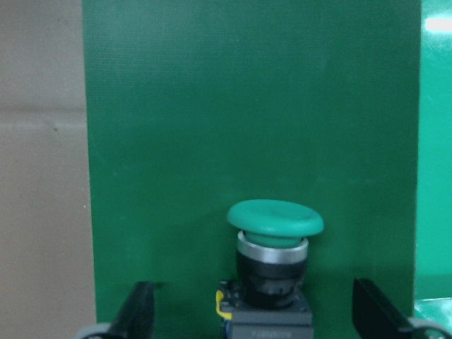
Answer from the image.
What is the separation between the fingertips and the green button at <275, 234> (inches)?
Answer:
1.6 inches
